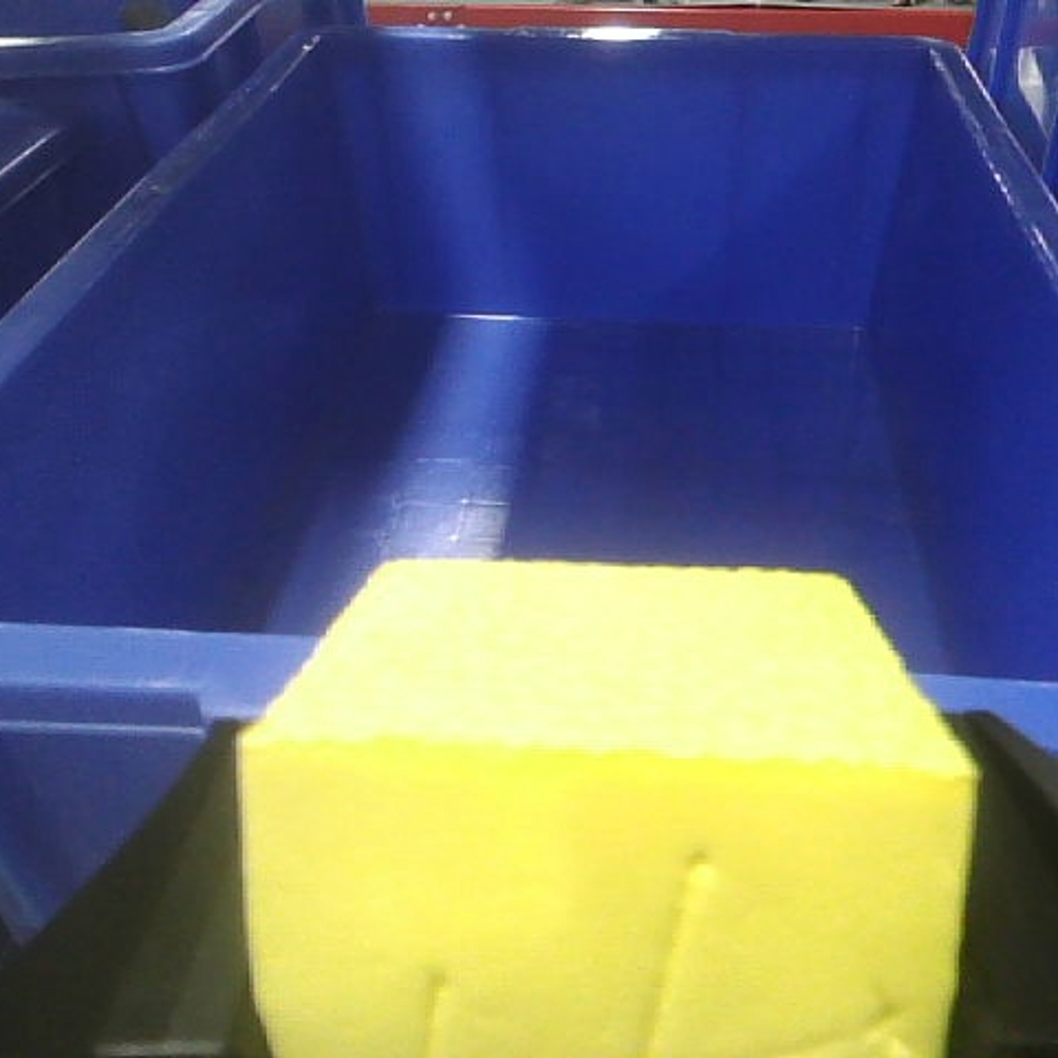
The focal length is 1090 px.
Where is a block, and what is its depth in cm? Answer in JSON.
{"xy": [569, 810], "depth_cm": 7.2}
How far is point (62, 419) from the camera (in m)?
0.348
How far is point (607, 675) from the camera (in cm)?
8.3
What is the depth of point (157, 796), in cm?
26.4
